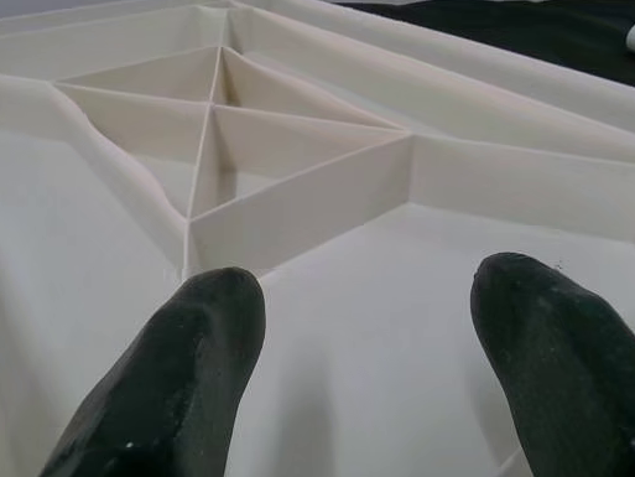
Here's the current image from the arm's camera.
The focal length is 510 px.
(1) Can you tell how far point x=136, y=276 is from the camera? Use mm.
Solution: 173
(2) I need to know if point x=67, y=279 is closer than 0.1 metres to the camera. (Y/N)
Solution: N
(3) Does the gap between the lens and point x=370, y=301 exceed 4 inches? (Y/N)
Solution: Y
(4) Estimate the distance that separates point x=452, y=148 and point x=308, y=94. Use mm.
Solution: 90
